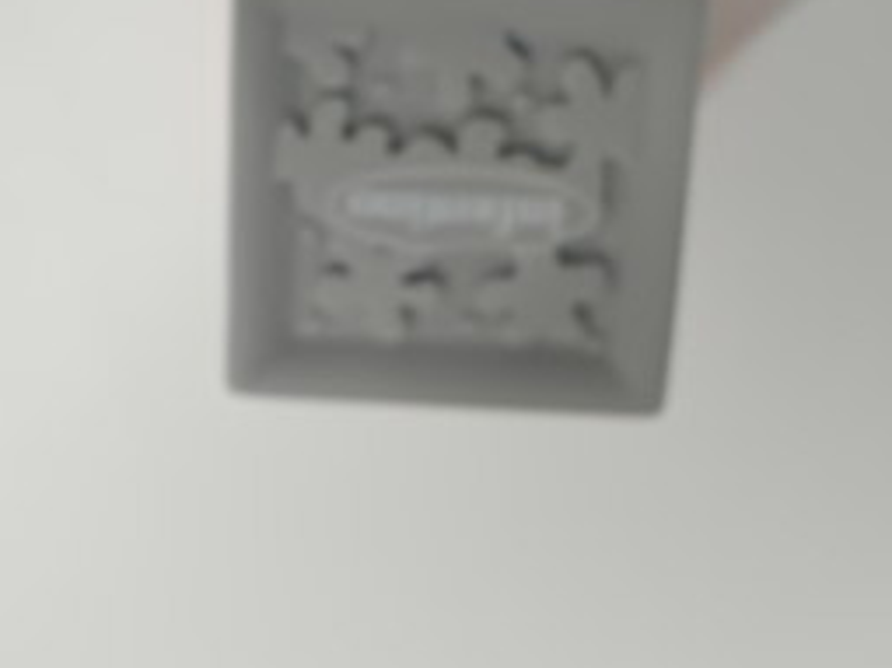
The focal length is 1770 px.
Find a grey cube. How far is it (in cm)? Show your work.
Location: (466, 89)
Edge pixels: (236, 147), (687, 171)
Size in pixels = √((687 − 236)² + (171 − 147)²) = 452 px
Actual size ≈ 5.4 cm
Depth = focal length × actual size / size in pixels = 1770 × 5.4 / 452 = 21.1 cm
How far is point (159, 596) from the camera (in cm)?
34.6
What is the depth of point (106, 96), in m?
0.315
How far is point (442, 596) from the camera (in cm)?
34.5
